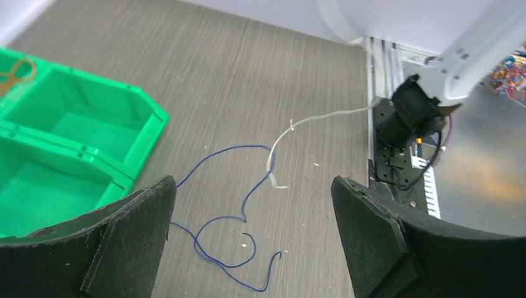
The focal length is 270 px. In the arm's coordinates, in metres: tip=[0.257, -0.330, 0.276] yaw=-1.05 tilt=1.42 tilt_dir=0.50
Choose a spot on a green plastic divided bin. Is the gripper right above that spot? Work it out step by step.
Green plastic divided bin: pixel (82, 123)
Going straight down, the gripper lands at: (233, 261)
Error right in the picture ≈ -0.261 m
Error up in the picture ≈ 0.205 m
Picture right, in the arm's axes = (cos(yaw), sin(yaw)) = (cos(-1.05), sin(-1.05)) = (0.498, -0.867)
Picture up, in the arm's axes = (-sin(yaw), cos(yaw)) = (0.867, 0.498)
Move = error right · picture right + error up · picture up = -0.261 · (0.498, -0.867) + 0.205 · (0.867, 0.498) = (0.048, 0.328) m
New position = tip + move = (0.257, -0.330) + (0.048, 0.328) = (0.305, -0.002) m
Length of the move = √(0.048² + 0.328²) = 0.331 m
Lined up (within 0.02 m)? 0.331 ≥ 0.02, so no
